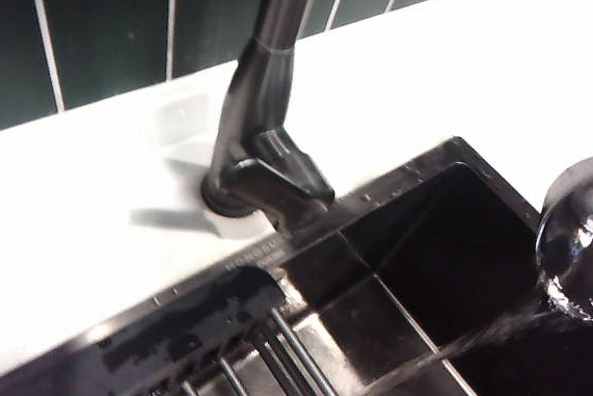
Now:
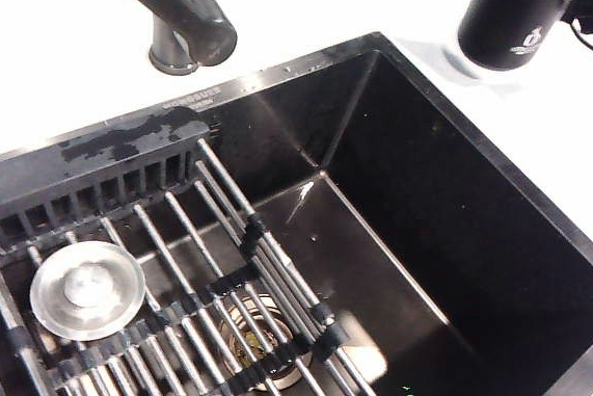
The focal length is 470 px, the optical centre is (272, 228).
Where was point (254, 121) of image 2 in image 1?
[323, 253]
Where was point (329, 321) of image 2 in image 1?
out of view
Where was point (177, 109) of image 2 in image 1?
[243, 271]
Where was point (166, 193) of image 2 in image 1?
[221, 361]
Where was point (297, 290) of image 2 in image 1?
out of view
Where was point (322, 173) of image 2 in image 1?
[376, 275]
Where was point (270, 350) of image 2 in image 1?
out of view
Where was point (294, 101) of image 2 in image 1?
[368, 228]
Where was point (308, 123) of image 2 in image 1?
[375, 240]
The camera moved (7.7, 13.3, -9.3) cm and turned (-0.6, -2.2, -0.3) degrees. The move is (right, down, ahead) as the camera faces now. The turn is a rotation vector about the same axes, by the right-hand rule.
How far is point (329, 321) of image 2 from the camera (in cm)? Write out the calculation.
Match in image 1: out of view, so can't triangulate
Depth by eye ~ 35.5 cm
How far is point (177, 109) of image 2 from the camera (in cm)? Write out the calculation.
Match in image 1: (243, 271)
Lens distortion: small
Corrected for the turn = (243, 271) rotated by (0.6, 2.2, 0.3) degrees = (261, 266)
Parallax in y = 266 - 109 = 157 px
Pixels from centre = 266 - 228 = 38 px
Depth = (focal length * move down - pixels from centre * move ahead) / parallax = (470 * 13.3 - 38 * (-9.3)) / 157 = (6251 - (-353.4)) / 157 = 6604.4 / 157 = 42.1 cm
